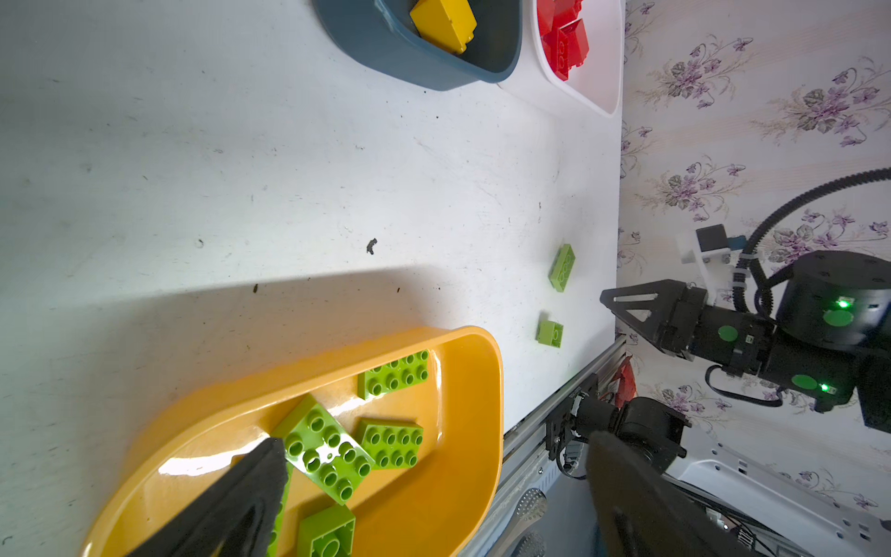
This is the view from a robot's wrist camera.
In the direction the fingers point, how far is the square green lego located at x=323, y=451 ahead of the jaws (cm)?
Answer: about 6.6 centimeters
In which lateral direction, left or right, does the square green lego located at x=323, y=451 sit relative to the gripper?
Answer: left
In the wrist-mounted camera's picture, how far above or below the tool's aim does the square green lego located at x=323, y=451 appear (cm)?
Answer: 9.3 centimeters down
